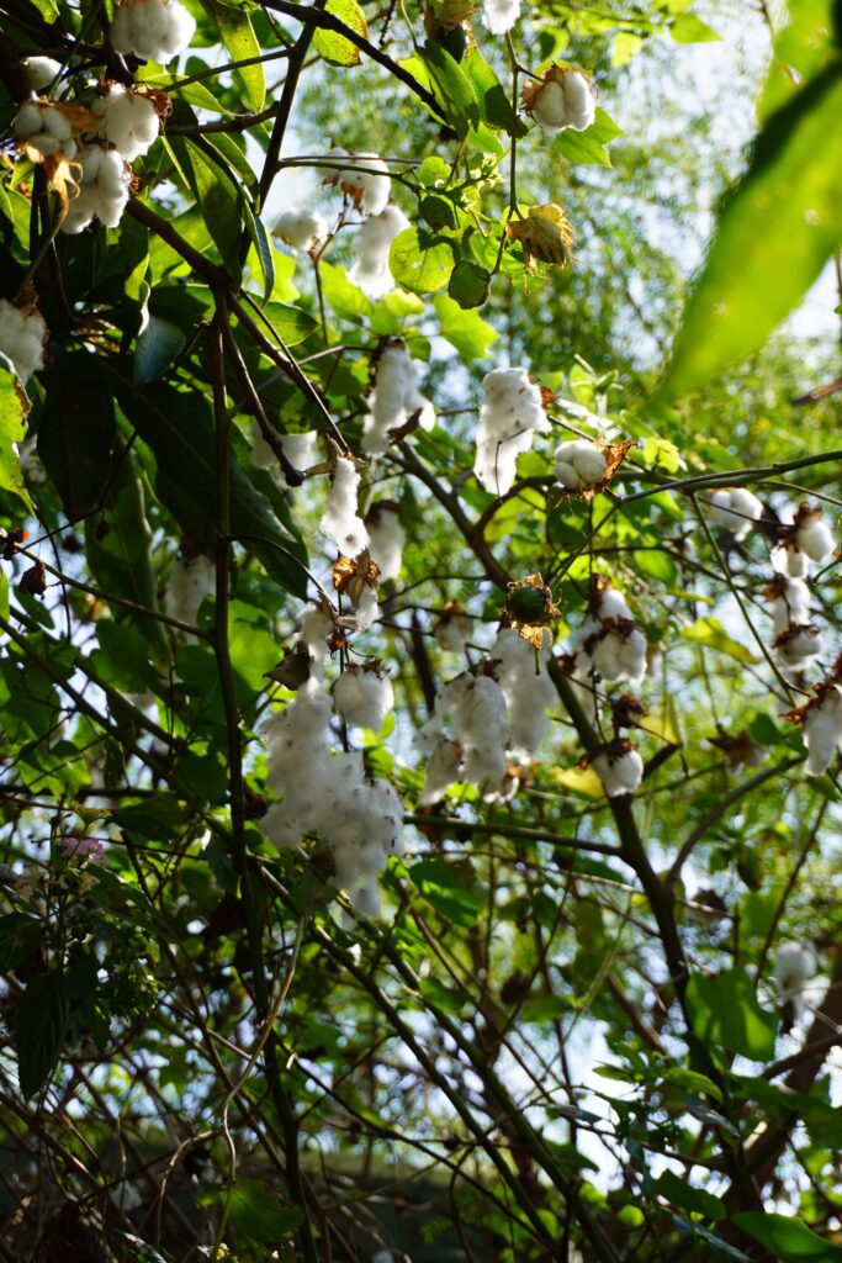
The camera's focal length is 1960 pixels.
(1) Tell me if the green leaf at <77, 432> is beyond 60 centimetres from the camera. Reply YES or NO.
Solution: YES
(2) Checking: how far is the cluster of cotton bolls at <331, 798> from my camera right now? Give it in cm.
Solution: Its depth is about 123.2 centimetres.
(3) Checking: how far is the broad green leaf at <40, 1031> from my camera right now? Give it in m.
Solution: Somewhere near 1.174 metres.
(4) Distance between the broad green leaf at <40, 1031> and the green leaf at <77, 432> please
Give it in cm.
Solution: I'd say 39.7 centimetres.
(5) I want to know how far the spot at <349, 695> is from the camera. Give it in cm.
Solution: About 121.8 centimetres.
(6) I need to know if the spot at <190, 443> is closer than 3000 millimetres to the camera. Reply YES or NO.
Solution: YES
